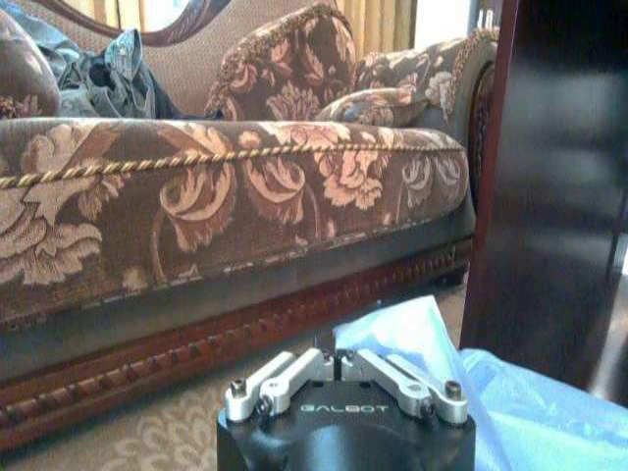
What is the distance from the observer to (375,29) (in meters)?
2.838

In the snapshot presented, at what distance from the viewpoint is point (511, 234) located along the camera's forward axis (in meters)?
0.657

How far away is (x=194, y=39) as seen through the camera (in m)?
1.397

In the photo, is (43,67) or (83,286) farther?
(43,67)

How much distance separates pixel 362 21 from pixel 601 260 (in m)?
2.251

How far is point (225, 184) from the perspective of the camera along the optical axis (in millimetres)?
592

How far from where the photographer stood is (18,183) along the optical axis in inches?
16.94

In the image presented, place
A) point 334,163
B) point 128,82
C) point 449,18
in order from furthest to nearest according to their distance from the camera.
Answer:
point 449,18 > point 128,82 > point 334,163

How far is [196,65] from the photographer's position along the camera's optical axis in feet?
4.476

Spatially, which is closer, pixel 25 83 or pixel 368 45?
pixel 25 83

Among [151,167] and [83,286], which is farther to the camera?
[151,167]

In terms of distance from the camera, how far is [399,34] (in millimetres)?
3014

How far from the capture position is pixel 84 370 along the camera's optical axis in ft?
1.816

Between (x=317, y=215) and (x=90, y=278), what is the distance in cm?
41.9

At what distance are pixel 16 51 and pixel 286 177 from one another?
49.5 cm

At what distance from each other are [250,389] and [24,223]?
1.585 ft

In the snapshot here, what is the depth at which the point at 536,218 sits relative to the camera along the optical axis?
705 mm

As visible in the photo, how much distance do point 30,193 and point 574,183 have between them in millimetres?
1123

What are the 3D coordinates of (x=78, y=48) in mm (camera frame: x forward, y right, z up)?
(1065, -810, 481)

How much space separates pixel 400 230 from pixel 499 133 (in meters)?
0.357

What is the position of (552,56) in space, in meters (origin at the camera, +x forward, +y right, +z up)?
(0.619, 0.457, 0.268)

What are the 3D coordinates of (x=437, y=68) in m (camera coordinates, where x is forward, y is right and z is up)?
(1.210, 0.450, 0.488)

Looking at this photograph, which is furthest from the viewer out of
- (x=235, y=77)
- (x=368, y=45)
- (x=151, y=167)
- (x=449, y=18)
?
(x=368, y=45)
